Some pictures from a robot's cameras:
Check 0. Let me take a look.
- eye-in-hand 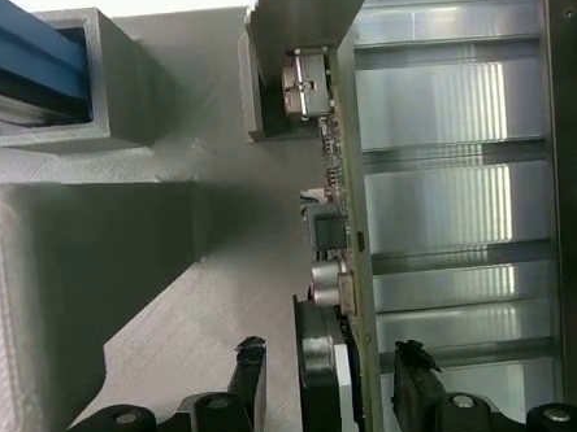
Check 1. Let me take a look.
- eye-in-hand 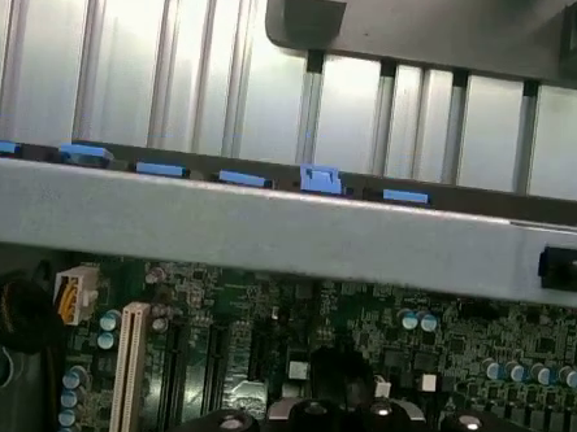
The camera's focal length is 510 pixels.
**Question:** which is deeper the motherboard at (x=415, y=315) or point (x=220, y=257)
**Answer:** Probably the motherboard at (x=415, y=315).

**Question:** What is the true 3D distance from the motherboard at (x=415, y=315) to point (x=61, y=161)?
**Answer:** I get 182 mm.

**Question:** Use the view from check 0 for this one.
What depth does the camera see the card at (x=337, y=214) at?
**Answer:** Maybe 120 mm.

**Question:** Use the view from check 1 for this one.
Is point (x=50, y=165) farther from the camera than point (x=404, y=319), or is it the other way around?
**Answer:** That's point (x=404, y=319).

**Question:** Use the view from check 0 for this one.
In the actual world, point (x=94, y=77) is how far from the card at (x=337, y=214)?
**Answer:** 85 mm

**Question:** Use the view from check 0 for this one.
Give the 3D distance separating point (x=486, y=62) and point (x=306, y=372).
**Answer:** I get 140 mm.

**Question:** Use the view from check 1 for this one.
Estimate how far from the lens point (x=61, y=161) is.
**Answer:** Roughly 124 mm from the viewpoint.

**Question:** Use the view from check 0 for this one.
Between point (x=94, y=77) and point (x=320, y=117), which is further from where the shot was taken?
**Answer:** Point (x=94, y=77) is the more distant one.

